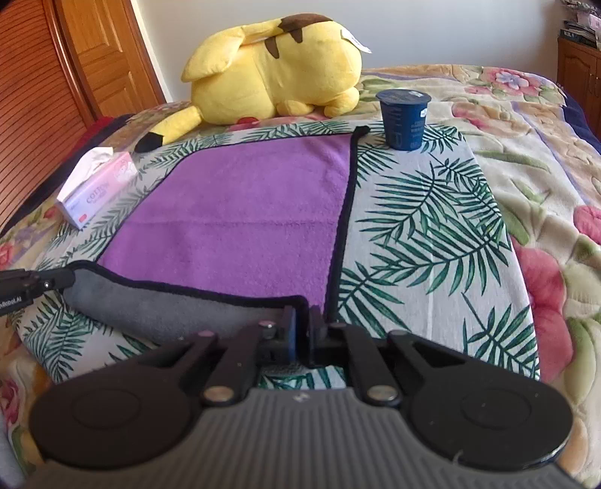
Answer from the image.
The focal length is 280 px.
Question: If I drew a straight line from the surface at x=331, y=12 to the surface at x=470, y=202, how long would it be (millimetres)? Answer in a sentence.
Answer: The vector from the surface at x=331, y=12 to the surface at x=470, y=202 has a length of 1357mm.

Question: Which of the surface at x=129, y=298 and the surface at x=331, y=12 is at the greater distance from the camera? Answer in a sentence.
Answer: Of the two, the surface at x=129, y=298 and the surface at x=331, y=12, the farther is the surface at x=331, y=12.

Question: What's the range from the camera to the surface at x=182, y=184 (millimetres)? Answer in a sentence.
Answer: Looking through the camera, the surface at x=182, y=184 is about 334mm away.

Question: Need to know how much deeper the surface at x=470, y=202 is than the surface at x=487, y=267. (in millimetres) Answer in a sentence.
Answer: The front-to-back separation from the surface at x=487, y=267 back to the surface at x=470, y=202 is 49mm.

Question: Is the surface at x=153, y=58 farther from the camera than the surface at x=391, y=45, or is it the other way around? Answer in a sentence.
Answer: Seen from the camera, of the surface at x=153, y=58 and the surface at x=391, y=45 the further one is the surface at x=153, y=58.

